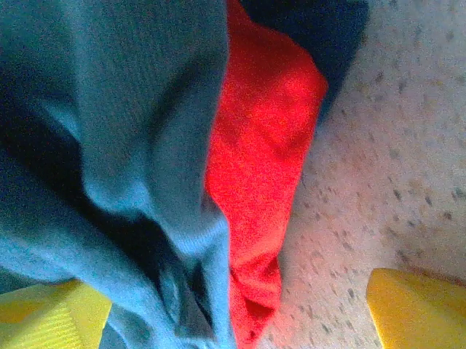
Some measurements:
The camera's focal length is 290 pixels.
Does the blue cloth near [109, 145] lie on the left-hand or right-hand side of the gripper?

Left.

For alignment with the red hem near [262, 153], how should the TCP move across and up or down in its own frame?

Right: 1 cm, up: 4 cm.

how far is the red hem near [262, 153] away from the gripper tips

4 cm.

